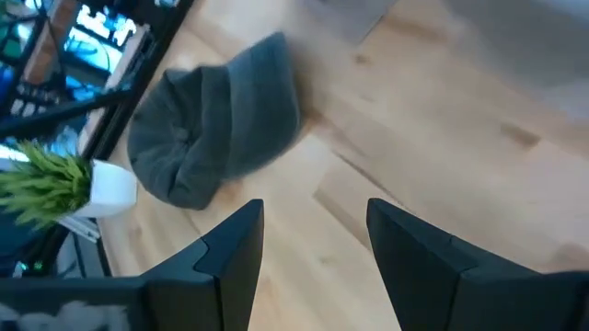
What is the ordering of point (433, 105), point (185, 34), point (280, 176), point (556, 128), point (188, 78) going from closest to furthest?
point (556, 128)
point (433, 105)
point (280, 176)
point (188, 78)
point (185, 34)

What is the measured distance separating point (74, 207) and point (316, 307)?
36.6cm

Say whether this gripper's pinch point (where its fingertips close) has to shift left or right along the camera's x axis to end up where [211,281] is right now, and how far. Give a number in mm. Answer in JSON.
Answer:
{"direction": "left", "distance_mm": 25}

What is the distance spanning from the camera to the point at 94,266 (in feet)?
1.702

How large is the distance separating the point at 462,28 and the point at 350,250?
0.198 metres

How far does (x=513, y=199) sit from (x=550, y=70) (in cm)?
8.9

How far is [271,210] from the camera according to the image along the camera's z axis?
30.8cm

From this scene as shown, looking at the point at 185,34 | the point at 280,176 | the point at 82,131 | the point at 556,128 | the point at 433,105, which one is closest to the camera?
the point at 556,128

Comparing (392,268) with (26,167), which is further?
(26,167)

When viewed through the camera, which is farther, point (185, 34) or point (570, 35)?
point (185, 34)

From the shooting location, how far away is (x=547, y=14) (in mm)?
202

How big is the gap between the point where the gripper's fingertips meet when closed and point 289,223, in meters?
0.187

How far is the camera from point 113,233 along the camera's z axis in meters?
0.503

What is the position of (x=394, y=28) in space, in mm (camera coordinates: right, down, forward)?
(92, -124, 269)

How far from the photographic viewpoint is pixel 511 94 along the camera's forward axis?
204mm

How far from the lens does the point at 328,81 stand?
0.990ft

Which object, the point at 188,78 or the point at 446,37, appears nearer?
the point at 446,37

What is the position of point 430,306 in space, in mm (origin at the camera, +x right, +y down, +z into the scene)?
(33, 34, 72)

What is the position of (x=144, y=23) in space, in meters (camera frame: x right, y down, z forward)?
(-0.244, -0.236, 0.490)

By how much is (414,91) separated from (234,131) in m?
0.180

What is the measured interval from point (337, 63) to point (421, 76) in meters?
0.087

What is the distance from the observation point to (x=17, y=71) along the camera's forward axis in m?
1.381

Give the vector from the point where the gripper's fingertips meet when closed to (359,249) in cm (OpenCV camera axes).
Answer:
(4.4, 5.0, 13.6)

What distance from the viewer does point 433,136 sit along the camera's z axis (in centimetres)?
23.0

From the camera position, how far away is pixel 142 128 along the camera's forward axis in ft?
1.327

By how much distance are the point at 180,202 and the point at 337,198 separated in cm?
19.3

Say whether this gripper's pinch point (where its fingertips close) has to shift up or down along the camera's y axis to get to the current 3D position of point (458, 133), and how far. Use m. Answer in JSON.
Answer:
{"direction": "up", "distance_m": 0.042}
